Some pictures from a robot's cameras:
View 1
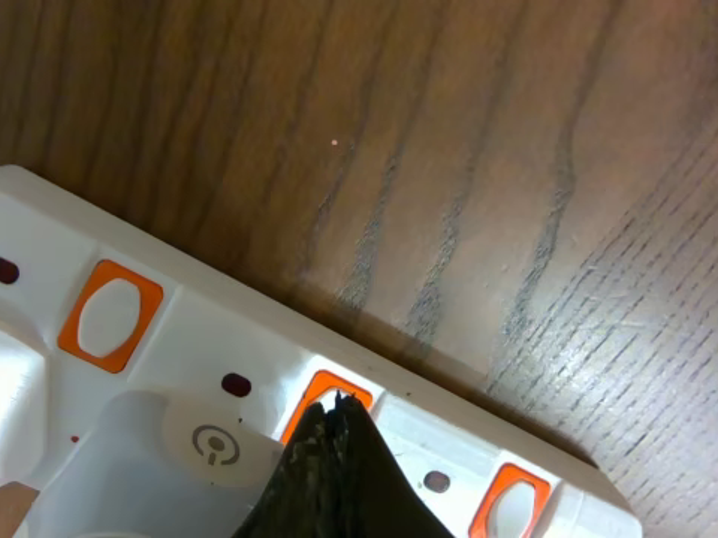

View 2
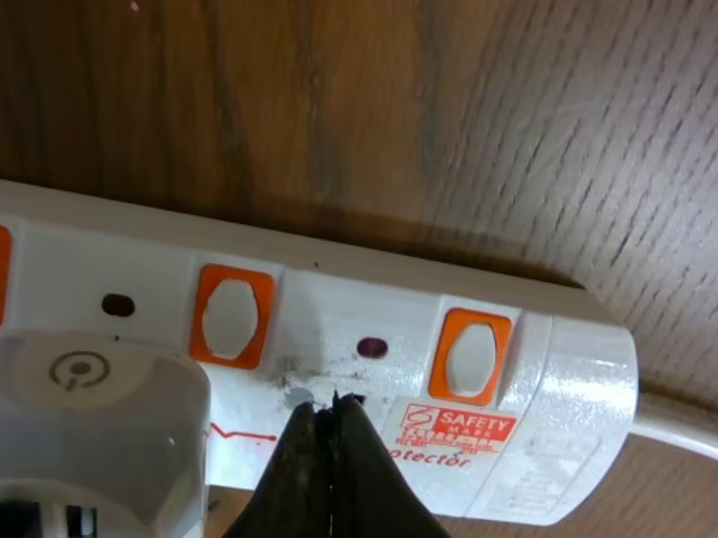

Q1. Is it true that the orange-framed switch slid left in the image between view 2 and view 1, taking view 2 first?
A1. yes

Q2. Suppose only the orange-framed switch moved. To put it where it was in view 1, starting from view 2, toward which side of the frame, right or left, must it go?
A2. left

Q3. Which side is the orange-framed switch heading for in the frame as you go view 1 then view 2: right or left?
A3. right

